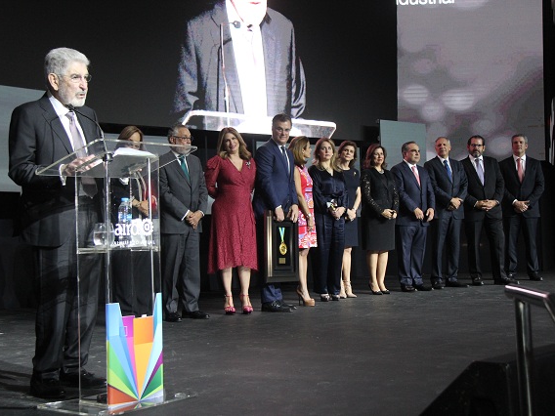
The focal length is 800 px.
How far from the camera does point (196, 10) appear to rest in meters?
8.08

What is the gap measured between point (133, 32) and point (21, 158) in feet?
14.7

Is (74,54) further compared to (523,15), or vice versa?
(523,15)

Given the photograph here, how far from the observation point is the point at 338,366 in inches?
153

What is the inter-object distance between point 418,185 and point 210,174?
2.65m

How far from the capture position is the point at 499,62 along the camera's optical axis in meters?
10.7

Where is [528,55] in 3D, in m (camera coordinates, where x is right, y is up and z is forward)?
(3.36, 2.05, 10.65)

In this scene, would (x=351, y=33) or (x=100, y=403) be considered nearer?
(x=100, y=403)

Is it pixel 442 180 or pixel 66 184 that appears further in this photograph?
pixel 442 180

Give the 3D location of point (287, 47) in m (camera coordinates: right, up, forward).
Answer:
(0.12, 1.82, 9.03)

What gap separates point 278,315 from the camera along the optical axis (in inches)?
241

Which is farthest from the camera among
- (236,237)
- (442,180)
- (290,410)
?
(442,180)

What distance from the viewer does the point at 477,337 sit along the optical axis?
475 cm

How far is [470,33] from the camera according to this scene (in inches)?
422

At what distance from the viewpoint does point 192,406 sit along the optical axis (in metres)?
3.13

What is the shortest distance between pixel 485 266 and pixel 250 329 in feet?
20.3

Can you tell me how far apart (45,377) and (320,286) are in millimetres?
4116

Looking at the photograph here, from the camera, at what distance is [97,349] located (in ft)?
10.4

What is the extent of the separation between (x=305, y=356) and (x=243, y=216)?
234 cm

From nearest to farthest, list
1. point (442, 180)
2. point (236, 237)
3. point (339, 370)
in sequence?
point (339, 370) < point (236, 237) < point (442, 180)

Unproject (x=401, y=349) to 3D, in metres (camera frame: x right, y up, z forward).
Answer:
(0.68, -0.78, 4.39)

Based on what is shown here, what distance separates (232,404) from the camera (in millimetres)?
3144

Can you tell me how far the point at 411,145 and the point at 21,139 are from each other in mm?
5411
